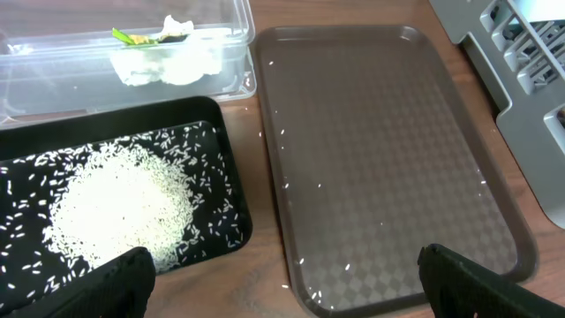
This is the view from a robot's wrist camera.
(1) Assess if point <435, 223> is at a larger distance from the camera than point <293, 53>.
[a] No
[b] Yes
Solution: [a]
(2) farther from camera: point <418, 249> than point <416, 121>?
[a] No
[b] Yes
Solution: [a]
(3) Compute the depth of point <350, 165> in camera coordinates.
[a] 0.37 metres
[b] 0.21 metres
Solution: [a]
